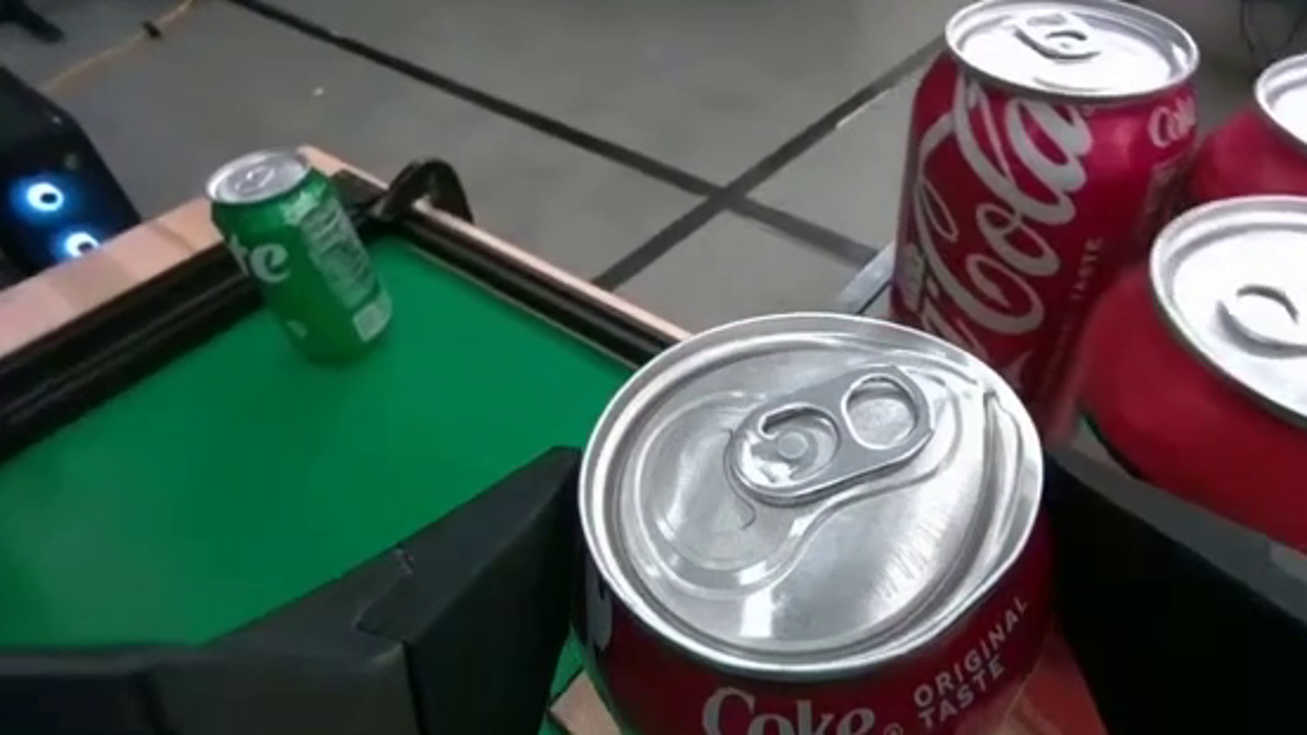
Give an estimate of the overall length of the green can located at (301, 254). A rough figure will do.
around 5 in
If you measured from the camera, would the green can located at (301, 254) or the red Coke can located at (811, 563) be closer?
the red Coke can
The Coca-Cola can located at (1036, 161) from the red Coke can located at (811, 563), distance? A rough figure will do.
around 5 in
If you measured straight from the green can located at (301, 254) to the green tabletop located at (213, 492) with a ruler, what would you get? A rough figure will do.
around 6 in
Could you estimate how far the Coca-Cola can located at (1036, 161) is from the camera? A rough figure will do.
around 6 in
